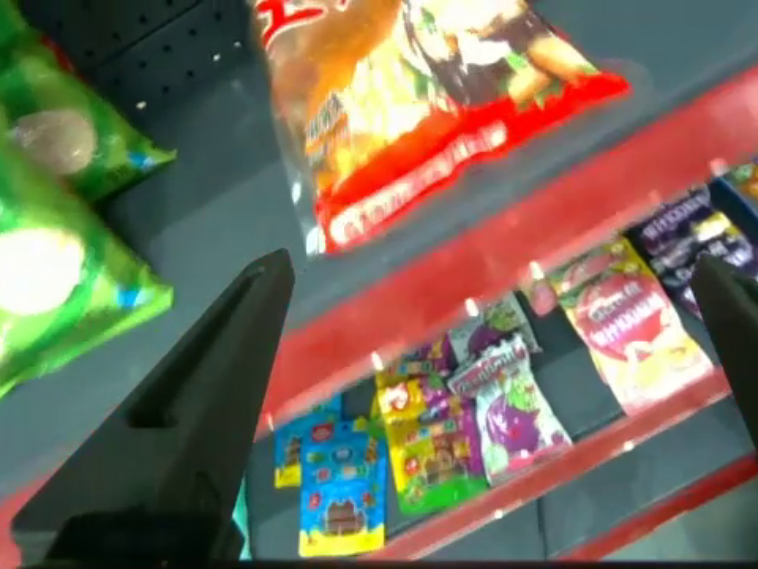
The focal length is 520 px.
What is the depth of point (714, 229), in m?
0.640
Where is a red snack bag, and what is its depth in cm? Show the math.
Pixel: (427, 95)
Edges: (285, 128), (577, 51)
Span in the image = √((577 - 285)² + (128 - 51)²) = 302 px
Real span ≈ 15.6 cm
Depth = focal length · real span / span in the image = 520 · 15.6 / 302 = 26.9 cm
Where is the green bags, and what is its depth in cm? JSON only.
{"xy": [32, 269], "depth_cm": 29.3}
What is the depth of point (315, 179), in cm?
27.8
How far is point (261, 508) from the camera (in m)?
0.681
